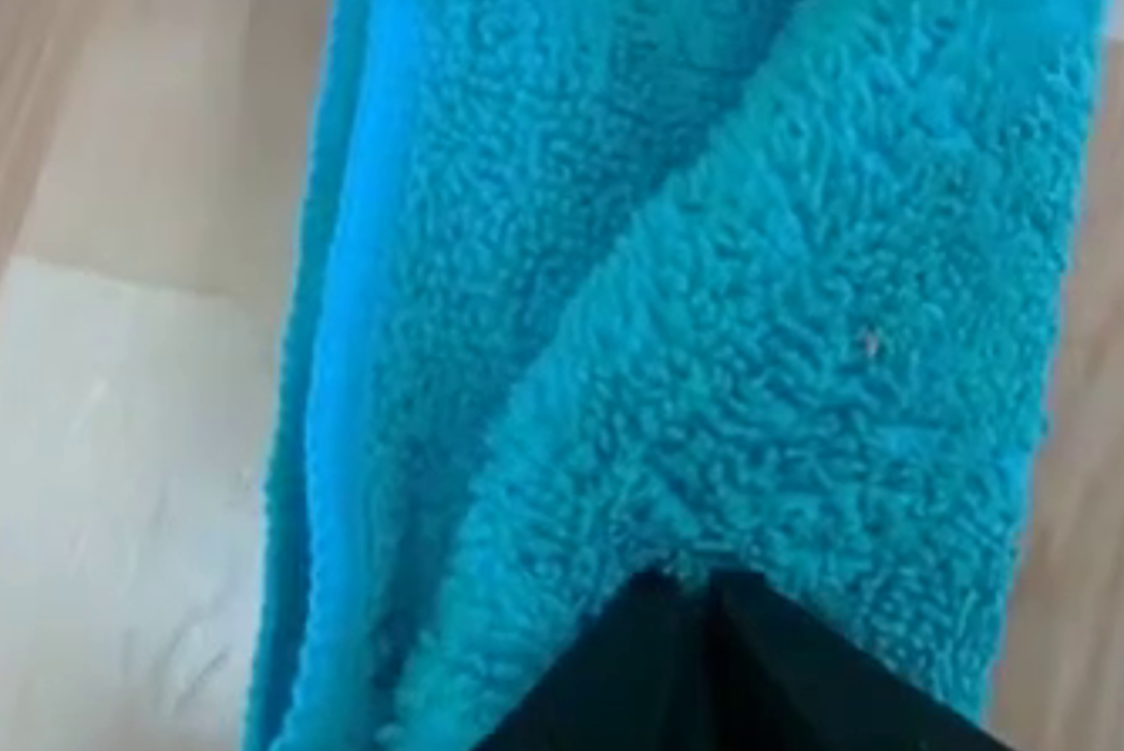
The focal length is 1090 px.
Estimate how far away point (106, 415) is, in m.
0.116
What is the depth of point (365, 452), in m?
0.109
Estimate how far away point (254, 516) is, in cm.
11.5
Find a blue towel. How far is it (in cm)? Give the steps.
Pixel: (715, 48)
Opposite edges: (299, 255), (1044, 370)
Apparent size = sqrt((1044 - 299)^2 + (370 - 255)^2) = 754 px
Physical size ≈ 7.8 cm
Distance = focal length * physical size / apparent size = 1090 * 7.8 / 754 = 11.3 cm
